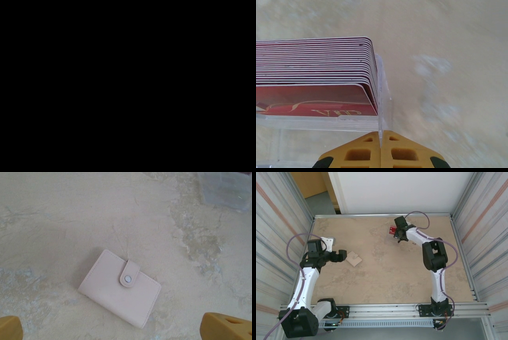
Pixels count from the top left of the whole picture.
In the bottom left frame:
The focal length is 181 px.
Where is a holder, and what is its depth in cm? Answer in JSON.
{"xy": [119, 287], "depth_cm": 25.6}
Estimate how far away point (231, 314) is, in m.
0.296
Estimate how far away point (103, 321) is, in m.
0.258
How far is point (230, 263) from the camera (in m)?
0.332
